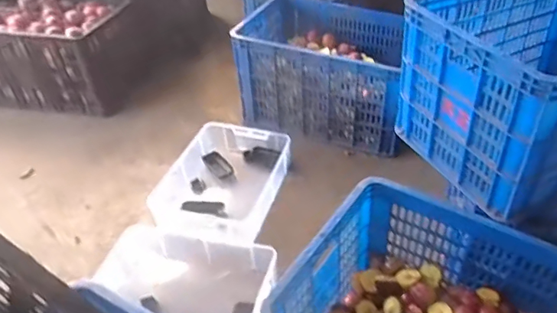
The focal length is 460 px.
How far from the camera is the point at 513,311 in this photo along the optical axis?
0.796m

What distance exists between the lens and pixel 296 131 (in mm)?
1463

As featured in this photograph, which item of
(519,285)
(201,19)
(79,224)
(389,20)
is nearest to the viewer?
(519,285)

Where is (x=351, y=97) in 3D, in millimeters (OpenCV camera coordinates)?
(218, -170, 1305)

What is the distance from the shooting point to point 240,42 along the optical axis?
1362mm

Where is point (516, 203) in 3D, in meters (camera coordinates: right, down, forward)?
(0.421, 0.083, 0.748)

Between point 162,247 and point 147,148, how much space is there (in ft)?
1.431

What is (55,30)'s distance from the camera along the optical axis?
1.522 meters

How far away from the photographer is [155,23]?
1.826m

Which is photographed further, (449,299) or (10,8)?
(10,8)

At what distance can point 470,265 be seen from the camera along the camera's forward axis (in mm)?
846

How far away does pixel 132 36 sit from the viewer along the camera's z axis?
1.834 meters

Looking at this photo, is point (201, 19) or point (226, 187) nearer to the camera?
point (226, 187)

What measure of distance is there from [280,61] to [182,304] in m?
0.696

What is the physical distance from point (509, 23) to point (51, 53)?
1.308 m

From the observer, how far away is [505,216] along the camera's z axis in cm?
76.3

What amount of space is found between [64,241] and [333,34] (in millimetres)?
1016

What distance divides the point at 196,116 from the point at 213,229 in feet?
1.909

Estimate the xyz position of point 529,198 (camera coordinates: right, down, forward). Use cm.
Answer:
(45.3, 7.6, 75.7)

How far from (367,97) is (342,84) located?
0.081 m

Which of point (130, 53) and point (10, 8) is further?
point (130, 53)

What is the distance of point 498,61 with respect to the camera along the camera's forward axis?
65.0 cm

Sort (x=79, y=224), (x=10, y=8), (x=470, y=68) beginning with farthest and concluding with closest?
(x=10, y=8) > (x=79, y=224) > (x=470, y=68)
